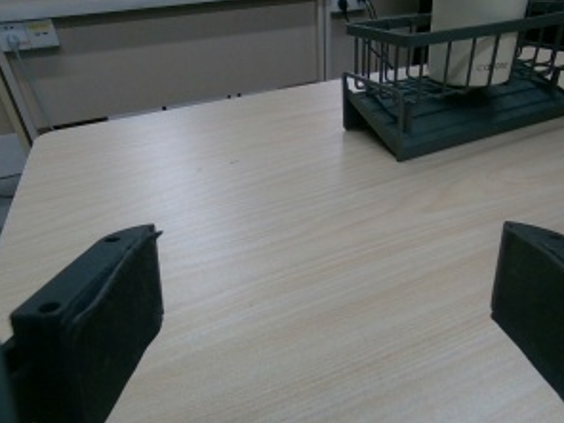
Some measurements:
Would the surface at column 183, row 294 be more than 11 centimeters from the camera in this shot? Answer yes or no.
yes
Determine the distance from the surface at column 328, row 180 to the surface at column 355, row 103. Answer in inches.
4.7 inches
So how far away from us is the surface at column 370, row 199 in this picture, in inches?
13.1 inches
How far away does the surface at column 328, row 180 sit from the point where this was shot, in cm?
36.5 centimeters
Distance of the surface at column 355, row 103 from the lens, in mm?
439 millimeters
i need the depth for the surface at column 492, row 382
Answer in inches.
7.2 inches
